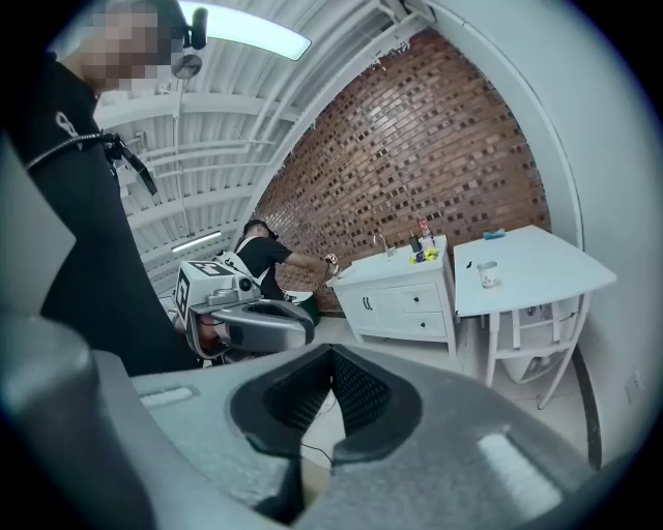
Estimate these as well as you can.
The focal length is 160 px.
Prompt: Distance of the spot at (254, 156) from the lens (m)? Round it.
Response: 2.1

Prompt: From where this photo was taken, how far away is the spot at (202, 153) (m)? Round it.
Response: 1.2

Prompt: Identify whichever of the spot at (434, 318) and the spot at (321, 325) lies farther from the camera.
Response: spot at (321, 325)

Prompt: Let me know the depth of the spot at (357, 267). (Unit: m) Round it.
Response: 1.7

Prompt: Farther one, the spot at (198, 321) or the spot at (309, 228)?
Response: spot at (309, 228)

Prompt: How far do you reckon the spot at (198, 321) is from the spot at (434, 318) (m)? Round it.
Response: 1.2

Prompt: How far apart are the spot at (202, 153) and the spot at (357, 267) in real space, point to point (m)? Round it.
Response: 2.2

